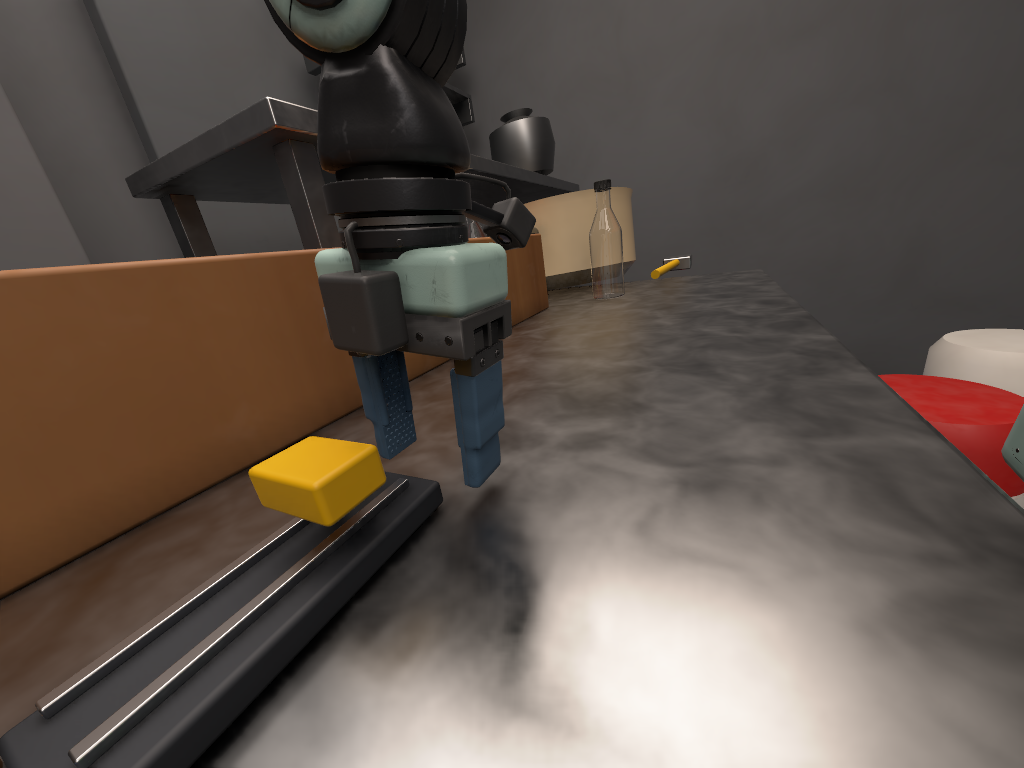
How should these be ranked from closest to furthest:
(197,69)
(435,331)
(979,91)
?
(435,331) → (197,69) → (979,91)

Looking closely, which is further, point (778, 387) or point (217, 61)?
point (217, 61)

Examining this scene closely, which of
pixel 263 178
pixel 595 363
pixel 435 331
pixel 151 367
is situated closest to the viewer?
pixel 435 331

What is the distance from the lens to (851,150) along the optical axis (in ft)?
5.911

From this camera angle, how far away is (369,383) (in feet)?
0.750

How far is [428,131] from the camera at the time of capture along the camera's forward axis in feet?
0.492

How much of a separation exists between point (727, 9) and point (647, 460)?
264.5cm

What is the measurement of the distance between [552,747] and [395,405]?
0.619 ft

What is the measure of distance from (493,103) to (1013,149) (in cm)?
257.8

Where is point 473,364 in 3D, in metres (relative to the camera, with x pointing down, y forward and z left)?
(-0.010, 0.183, 0.019)

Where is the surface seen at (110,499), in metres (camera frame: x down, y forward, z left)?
(0.075, 0.239, 0.260)

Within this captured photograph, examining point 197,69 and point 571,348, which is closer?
point 571,348

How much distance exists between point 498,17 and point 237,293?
2.918m

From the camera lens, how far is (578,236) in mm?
1012

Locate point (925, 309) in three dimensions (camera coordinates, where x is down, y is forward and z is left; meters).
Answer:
(-0.381, 1.889, -2.115)

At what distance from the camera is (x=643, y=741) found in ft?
0.354

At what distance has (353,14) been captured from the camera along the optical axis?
0.131 meters

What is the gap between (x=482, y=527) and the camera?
0.203m

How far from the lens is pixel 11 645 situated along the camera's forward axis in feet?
0.572

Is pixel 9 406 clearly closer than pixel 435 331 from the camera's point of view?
No

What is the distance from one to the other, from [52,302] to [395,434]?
0.686 ft

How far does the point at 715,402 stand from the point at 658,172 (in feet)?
7.766

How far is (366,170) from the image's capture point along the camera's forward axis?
0.156 m
